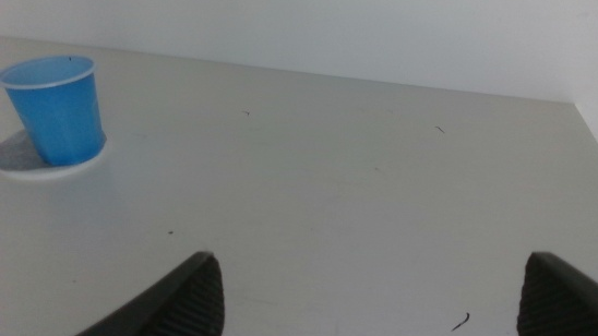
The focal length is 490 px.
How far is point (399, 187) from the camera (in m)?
0.434
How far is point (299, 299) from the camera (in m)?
0.311
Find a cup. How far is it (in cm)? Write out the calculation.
Location: (49, 82)
Opposite edges: (44, 57), (61, 165)
Span in the image = sqrt((61 - 44)**2 + (165 - 57)**2) = 109 px
True span ~ 9.4 cm
Depth = focal length * true span / span in the image = 490 * 9.4 / 109 = 42.3 cm
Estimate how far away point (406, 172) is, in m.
0.454
